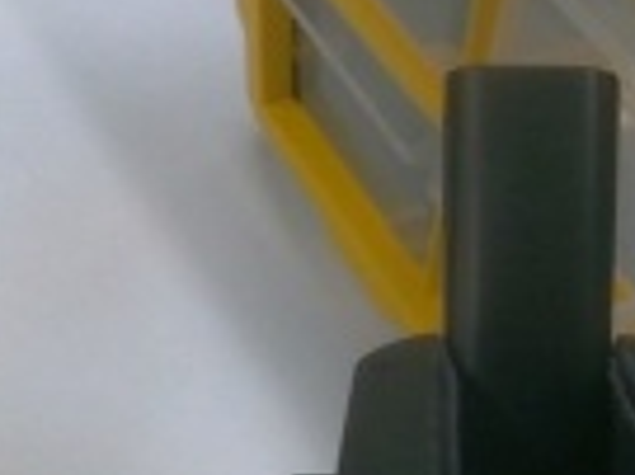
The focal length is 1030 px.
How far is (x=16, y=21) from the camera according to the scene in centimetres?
52.8

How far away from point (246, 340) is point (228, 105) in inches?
5.27

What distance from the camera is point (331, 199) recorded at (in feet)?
1.391

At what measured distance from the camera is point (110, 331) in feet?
1.340

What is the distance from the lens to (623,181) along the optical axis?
0.844 ft

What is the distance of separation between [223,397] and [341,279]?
73 mm

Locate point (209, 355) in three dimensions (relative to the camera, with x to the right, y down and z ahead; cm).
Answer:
(-4.1, 4.6, 40.2)

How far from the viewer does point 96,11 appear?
0.533m

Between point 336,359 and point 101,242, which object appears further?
point 101,242

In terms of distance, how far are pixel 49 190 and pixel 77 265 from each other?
1.74 inches

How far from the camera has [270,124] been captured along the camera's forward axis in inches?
17.99

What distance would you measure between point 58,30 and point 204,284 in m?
0.173

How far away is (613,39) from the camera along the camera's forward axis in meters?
0.234

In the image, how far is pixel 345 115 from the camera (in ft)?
1.368

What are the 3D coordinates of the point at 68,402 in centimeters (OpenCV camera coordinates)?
(-9.2, 6.2, 38.8)

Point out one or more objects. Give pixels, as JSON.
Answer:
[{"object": "small dark rectangular block", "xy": [524, 326]}]
